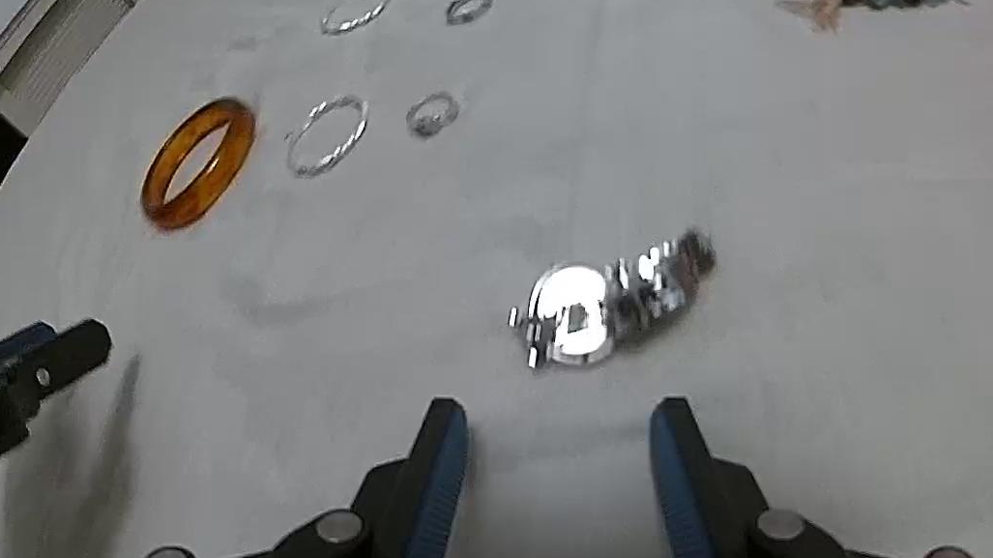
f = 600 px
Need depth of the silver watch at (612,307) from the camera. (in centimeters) 13.8 cm
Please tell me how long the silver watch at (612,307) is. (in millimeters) 46 mm
